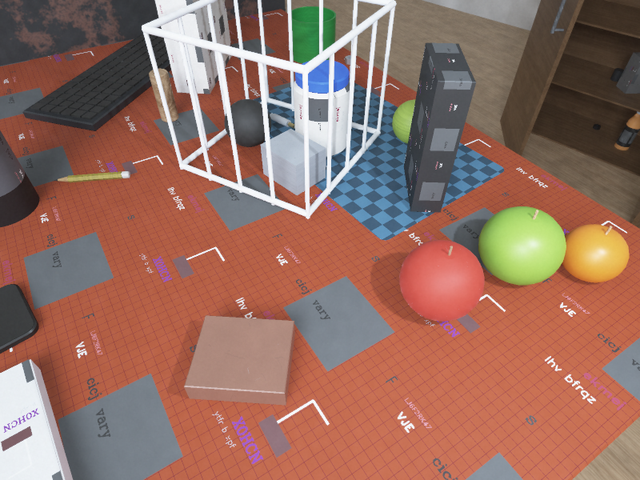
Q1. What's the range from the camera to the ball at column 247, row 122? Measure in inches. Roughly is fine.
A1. About 23 inches

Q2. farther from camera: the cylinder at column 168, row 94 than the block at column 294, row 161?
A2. Yep

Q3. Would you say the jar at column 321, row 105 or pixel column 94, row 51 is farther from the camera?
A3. Pixel column 94, row 51

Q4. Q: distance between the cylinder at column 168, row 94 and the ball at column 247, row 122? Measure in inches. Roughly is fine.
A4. About 6 inches

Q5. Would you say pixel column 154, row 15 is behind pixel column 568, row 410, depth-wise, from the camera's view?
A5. Yep

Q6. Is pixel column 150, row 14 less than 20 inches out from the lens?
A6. Nope

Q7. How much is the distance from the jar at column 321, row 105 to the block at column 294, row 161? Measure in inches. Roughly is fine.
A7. About 3 inches

